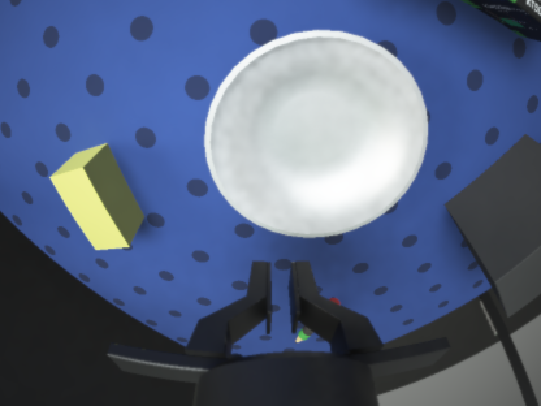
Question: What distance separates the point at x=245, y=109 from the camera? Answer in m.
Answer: 0.157

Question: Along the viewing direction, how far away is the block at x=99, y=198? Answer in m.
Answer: 0.164

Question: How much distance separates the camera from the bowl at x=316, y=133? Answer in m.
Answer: 0.172

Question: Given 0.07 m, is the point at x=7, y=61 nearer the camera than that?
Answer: No.

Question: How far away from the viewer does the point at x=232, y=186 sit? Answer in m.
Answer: 0.170

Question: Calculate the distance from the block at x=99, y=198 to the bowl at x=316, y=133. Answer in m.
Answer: 0.146

